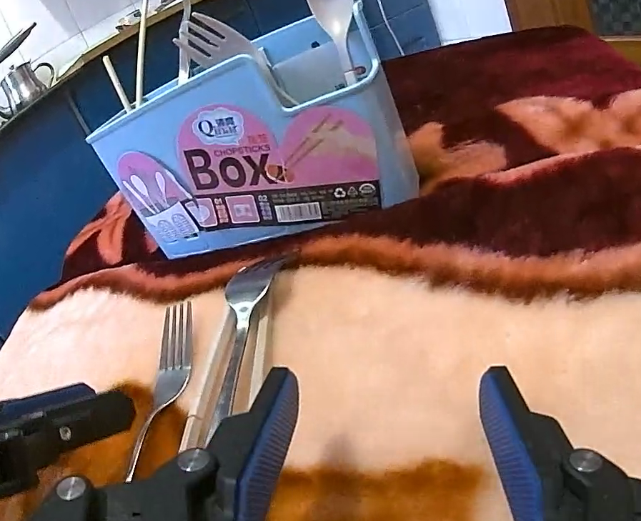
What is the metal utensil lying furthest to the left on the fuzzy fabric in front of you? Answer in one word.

Fork

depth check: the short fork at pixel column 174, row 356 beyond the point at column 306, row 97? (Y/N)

N

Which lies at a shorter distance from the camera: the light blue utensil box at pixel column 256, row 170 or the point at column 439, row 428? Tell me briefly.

Looks like the point at column 439, row 428.

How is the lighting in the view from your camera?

Bright and fairly even

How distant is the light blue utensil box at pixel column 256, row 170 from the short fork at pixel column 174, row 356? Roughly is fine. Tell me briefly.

About 107 millimetres.

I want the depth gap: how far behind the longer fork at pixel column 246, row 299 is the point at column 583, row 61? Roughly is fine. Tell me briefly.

Just about 89 millimetres.

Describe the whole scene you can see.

A light blue plastic utensil holder with a pink label stands tilted in the view on a fuzzy blanket patterned in dark red, orange and cream, with several utensils sticking out of it. More cutlery and pale sticks lie on the blanket in front of it, near black and blue gripper fingers. Behind are blue cabinets, white tiles and a counter with a metal pot on it.

